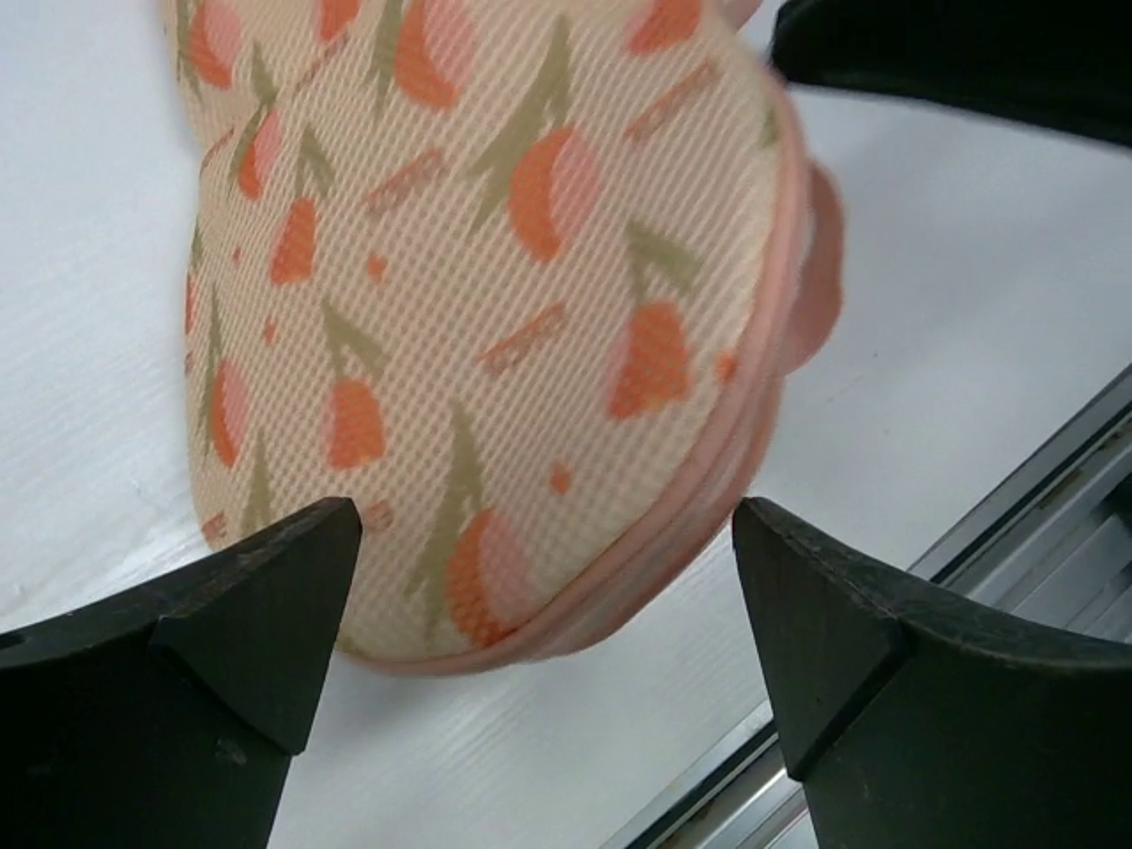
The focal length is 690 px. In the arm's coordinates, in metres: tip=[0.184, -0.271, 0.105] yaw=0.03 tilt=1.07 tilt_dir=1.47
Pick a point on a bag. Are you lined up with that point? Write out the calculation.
Bag: at (508, 292)
Going straight down, the gripper lands at: (543, 509)
Offset right in the image ~ -0.008 m
Offset up in the image ~ 0.048 m
Image right, in the arm's axes = (cos(yaw), sin(yaw)) = (cos(0.03), sin(0.03)) = (1.000, 0.030)
Image up, in the arm's axes = (-sin(yaw), cos(yaw)) = (-0.030, 1.000)
Move = offset right * image right + offset up * image up = -0.008 * (1.000, 0.030) + 0.048 * (-0.030, 1.000) = (-0.009, 0.048) m
New position = tip + move = (0.184, -0.271) + (-0.009, 0.048) = (0.175, -0.223) m
Length of the move = sqrt((-0.009)**2 + 0.048**2) = 0.049 m
Lined up (within 0.02 m)? 0.049 >= 0.02, so no
